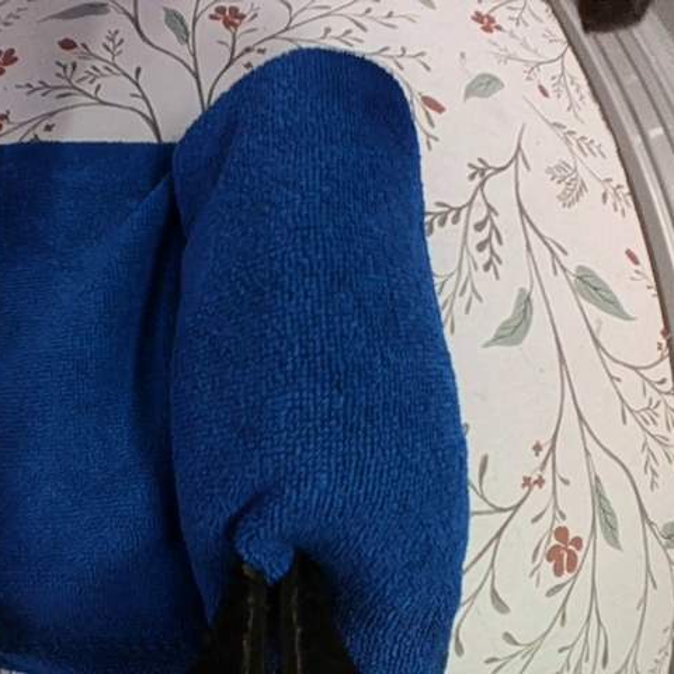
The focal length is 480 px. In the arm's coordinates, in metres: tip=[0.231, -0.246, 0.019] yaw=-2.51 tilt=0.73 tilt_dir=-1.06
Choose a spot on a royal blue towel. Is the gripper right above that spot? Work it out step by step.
Royal blue towel: at (320, 443)
Where the gripper would land: (264, 555)
Error right in the picture ≈ 0.005 m
Error up in the picture ≈ 0.027 m
Picture right, in the arm's axes = (cos(yaw), sin(yaw)) = (cos(-2.51), sin(-2.51)) = (-0.807, -0.590)
Picture up, in the arm's axes = (-sin(yaw), cos(yaw)) = (0.590, -0.807)
Move = error right * picture right + error up * picture up = 0.005 * (-0.807, -0.590) + 0.027 * (0.590, -0.807) = (0.012, -0.025) m
Goal = tip + move = (0.231, -0.246) + (0.012, -0.025) = (0.243, -0.271) m
Length of the move = sqrt(0.012^2 + (-0.025)^2) = 0.028 m
Lined up (within 0.02 m)? 0.028 >= 0.02, so no
